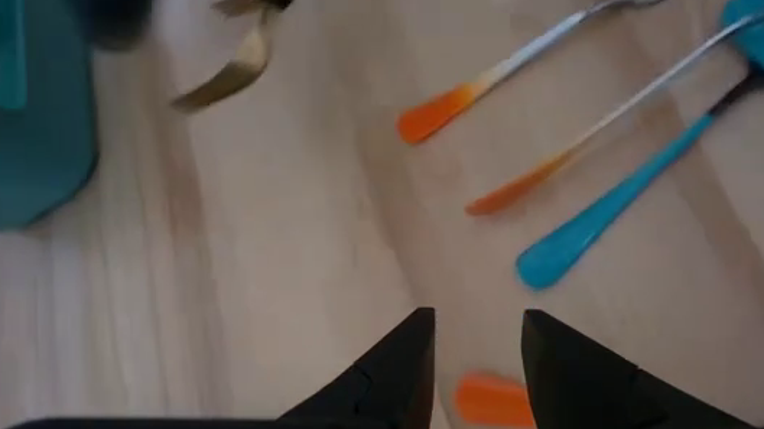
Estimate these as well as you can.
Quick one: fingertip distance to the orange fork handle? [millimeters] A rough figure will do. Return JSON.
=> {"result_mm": 98}
